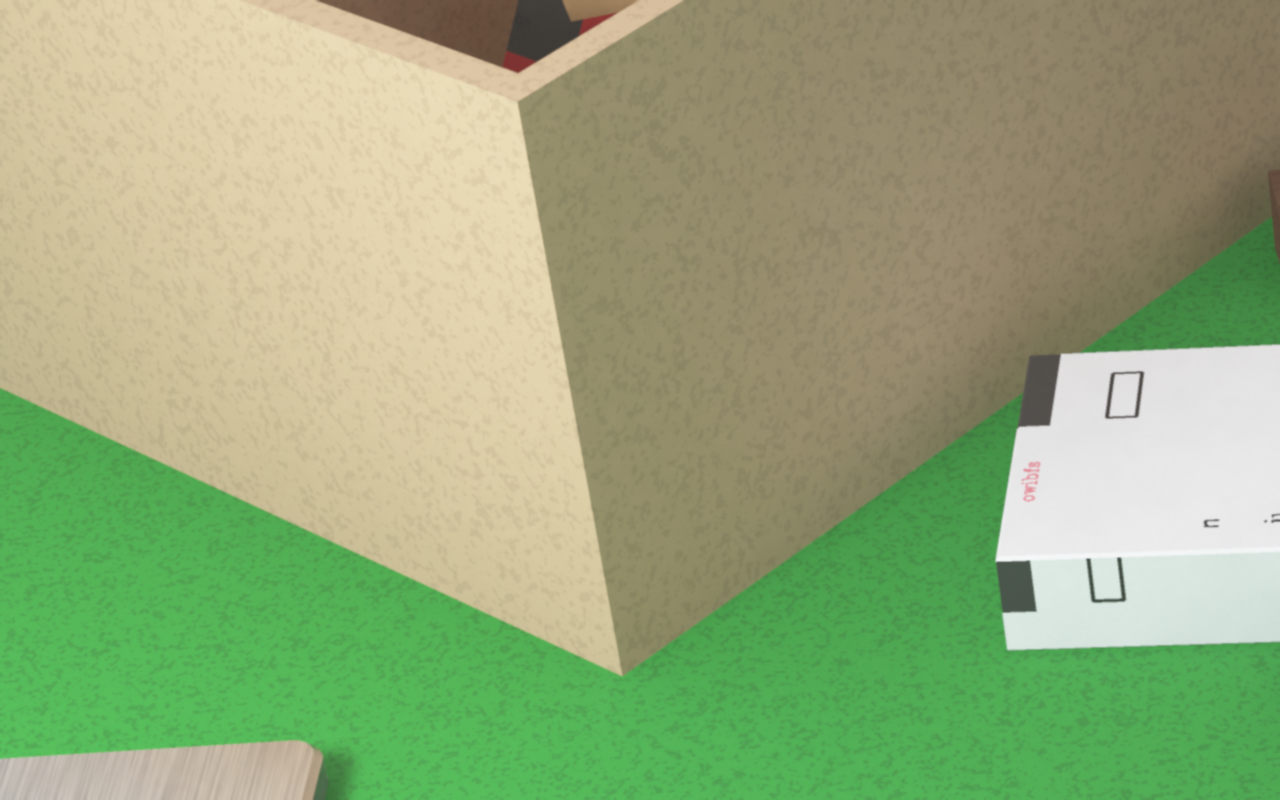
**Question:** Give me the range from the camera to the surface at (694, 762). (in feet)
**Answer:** around 4.2 ft

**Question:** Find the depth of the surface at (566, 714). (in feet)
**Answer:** around 4.2 ft

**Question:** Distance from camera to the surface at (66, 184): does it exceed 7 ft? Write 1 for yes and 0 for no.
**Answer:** 0

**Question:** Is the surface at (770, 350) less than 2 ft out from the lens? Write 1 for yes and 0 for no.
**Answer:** 0

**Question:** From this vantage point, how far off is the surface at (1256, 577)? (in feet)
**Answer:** around 4.1 ft

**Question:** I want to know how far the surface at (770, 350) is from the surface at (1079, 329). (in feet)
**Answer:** around 0.4 ft

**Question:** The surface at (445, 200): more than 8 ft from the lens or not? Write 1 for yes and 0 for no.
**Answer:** 0

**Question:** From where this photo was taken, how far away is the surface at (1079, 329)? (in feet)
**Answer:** around 4.6 ft

